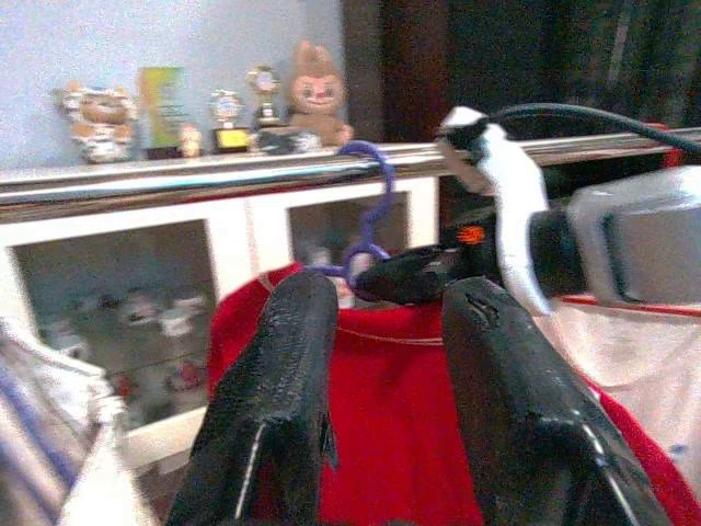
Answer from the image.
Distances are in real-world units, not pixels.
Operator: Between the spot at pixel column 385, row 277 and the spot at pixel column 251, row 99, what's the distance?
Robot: 78.8 centimetres
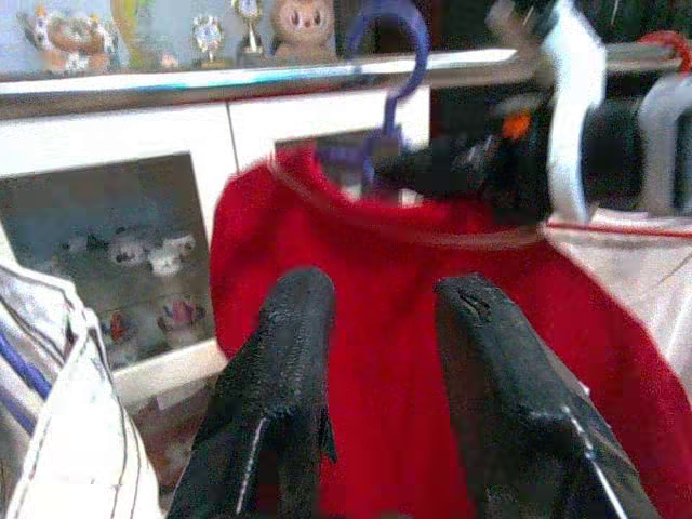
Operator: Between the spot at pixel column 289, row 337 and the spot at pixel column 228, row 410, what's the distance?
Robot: 1.4 centimetres
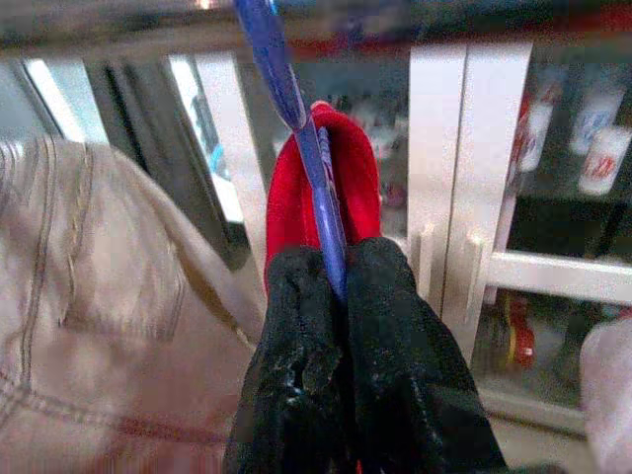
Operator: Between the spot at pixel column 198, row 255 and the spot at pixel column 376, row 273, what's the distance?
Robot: 44.8 centimetres
